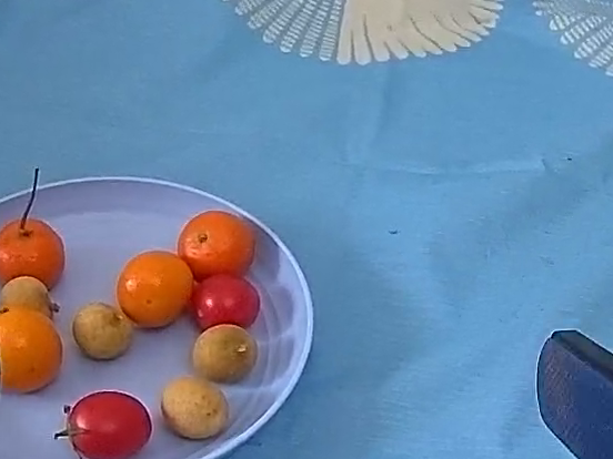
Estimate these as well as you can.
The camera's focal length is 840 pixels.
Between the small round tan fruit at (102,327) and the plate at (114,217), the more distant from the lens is the plate.
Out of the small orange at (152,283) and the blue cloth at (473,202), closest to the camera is the small orange.
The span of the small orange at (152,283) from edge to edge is 3.4 cm.
